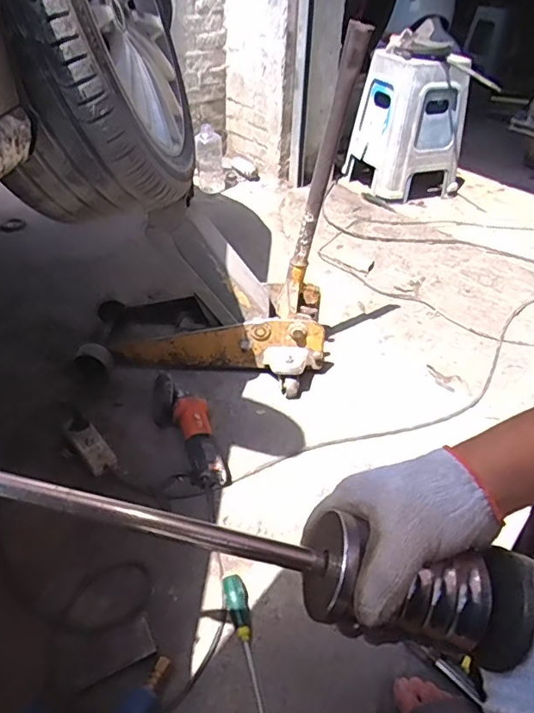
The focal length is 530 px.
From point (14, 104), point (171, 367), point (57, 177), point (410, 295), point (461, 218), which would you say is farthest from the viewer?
point (461, 218)

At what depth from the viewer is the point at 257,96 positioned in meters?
2.176

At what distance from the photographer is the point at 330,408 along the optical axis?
46.94 inches

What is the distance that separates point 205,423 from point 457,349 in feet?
2.216

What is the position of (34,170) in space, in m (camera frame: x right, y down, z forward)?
(-0.335, -0.268, 0.770)

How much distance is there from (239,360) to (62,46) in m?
0.722

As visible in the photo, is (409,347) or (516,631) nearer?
(516,631)

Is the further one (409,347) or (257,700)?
(409,347)

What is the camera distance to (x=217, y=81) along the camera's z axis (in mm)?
2278

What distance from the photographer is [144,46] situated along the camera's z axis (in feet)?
3.217

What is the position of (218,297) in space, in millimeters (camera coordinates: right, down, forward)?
(-106, -129, 1164)

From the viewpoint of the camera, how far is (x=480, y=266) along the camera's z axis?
1.627 m

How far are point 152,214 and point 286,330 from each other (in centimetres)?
37.3

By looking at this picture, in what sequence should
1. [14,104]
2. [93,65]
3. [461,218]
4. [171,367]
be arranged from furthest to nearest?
[461,218]
[171,367]
[93,65]
[14,104]

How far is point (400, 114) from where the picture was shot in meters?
2.025

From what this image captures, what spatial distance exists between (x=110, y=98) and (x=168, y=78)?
1.442ft

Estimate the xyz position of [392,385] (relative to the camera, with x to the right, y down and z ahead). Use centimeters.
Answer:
(29.3, 6.9, 124.8)

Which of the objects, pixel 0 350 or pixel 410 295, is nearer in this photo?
pixel 0 350

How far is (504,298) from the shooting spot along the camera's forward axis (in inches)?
58.33

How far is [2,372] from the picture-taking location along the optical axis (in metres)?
1.182

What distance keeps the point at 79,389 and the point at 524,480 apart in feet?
3.367

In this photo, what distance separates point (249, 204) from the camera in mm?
2040

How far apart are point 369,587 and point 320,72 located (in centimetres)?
212.6
